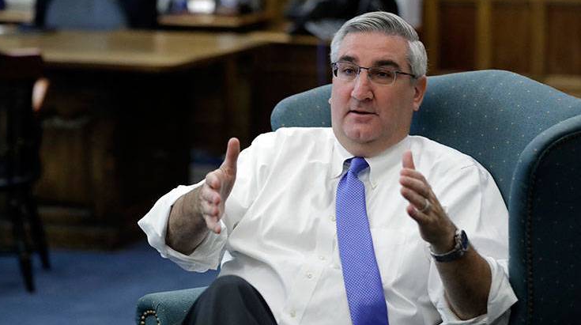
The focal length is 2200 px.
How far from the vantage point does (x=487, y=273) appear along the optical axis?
3733 millimetres

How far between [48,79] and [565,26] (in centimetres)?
521

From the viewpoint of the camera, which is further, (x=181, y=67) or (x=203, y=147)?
(x=203, y=147)

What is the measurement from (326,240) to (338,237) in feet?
0.22

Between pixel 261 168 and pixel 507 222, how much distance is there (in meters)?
0.62

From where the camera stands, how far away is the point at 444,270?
369 cm

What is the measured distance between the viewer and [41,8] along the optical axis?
39.2 feet

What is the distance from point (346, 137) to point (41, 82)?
410 centimetres

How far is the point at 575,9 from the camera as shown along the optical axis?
43.7ft

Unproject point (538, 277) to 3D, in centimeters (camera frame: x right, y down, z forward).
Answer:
(42, 19, 371)

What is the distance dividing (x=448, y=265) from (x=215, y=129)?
9.33 metres

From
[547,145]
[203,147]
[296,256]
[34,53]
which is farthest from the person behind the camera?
[203,147]

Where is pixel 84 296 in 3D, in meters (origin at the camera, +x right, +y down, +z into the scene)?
(-0.74, 0.48, 7.88)

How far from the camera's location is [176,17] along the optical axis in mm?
13492

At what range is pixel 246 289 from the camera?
384 cm

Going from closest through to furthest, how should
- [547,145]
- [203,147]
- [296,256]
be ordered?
[547,145] → [296,256] → [203,147]

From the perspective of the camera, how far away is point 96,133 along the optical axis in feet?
29.5

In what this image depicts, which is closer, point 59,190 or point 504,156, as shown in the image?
point 504,156

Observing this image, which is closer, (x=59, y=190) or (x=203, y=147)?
(x=59, y=190)

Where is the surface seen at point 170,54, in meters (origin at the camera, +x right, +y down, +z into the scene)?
(-0.50, -0.45, 9.23)

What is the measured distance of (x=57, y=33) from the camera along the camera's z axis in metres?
11.1

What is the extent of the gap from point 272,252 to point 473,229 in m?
0.48

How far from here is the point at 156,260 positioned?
8.73 metres
